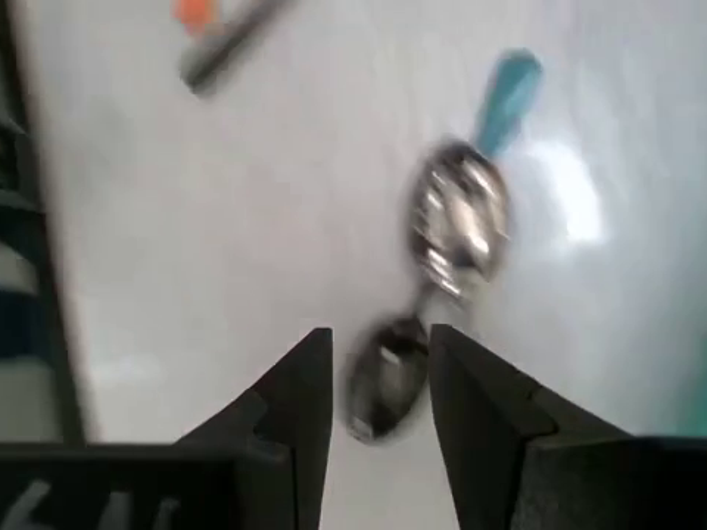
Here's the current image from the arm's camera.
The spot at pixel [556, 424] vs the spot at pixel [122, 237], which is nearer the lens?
The spot at pixel [556, 424]
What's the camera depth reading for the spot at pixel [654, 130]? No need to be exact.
About 20cm
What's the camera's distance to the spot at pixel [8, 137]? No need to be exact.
About 23cm
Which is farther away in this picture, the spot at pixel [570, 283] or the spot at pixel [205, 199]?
The spot at pixel [205, 199]
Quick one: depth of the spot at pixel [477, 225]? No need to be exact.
About 21cm
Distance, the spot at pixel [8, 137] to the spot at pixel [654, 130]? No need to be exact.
About 29cm
